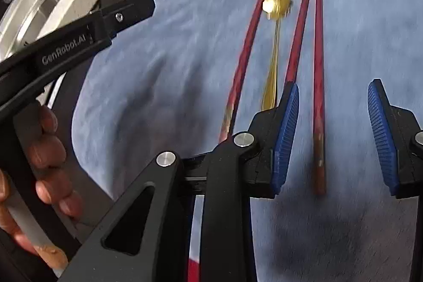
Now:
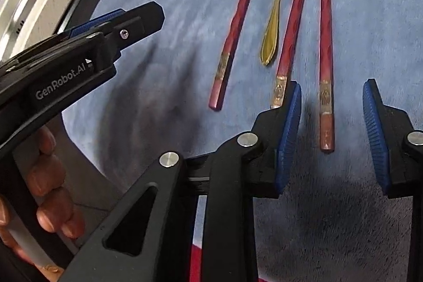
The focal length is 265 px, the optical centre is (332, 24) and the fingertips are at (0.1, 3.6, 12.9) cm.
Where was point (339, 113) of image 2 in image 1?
[330, 164]
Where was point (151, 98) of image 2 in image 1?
[162, 139]
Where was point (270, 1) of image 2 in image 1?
[269, 57]
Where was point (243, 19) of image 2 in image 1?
[244, 73]
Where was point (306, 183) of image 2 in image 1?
[301, 220]
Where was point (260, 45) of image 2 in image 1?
[261, 100]
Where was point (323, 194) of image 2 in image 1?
[317, 229]
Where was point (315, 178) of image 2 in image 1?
[310, 216]
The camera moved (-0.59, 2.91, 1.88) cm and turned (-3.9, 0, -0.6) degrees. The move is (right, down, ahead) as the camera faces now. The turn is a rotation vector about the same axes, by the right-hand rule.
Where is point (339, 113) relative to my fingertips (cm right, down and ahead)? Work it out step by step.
Match in image 1: (330, 164)
Lens distortion: too large to triangulate
Depth: about 13.9 cm
Right of the camera = (x - centre x) * depth / focal length = (339 - 332) * 13.9 / 265 = 0.4 cm
Down from the camera = (y - centre y) * depth / focal length = (113 - 24) * 13.9 / 265 = 4.7 cm
Offset = (right, down, depth) - fingertips = (0.4, 4.7, 13.9) - (0.1, 3.6, 12.9) = (0.3, 1.1, 1.0) cm
Would closing now pinch that exact spot? maybe
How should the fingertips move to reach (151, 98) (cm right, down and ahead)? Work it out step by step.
Match in image 1: (162, 139)
Lens distortion: too large to triangulate
Depth: about 16.7 cm
Right of the camera: about -14.3 cm
Down from the camera: about 5.8 cm
Offset = (right, down, depth) - fingertips = (-14.3, 5.8, 16.7) - (0.1, 3.6, 12.9) = (-14.4, 2.2, 3.8) cm
Would closing now pinch that exact spot? no
